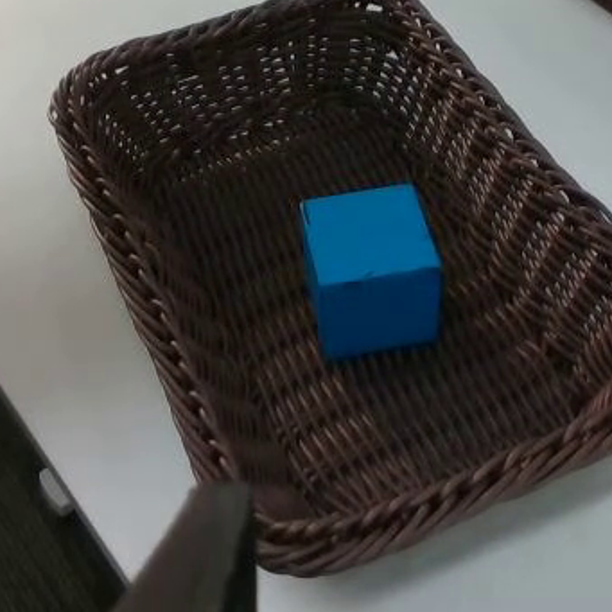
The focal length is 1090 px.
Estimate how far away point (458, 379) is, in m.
0.461
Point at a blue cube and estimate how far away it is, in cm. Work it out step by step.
Pixel: (372, 259)
Opposite edges: (361, 191), (387, 346)
Apparent span = √((387 − 361)² + (346 − 191)²) = 157 px
True span ≈ 6.8 cm
Distance = focal length × true span ÷ apparent span = 1090 × 6.8 ÷ 157 = 47.2 cm
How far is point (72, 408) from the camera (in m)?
0.477
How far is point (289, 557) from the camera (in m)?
0.364
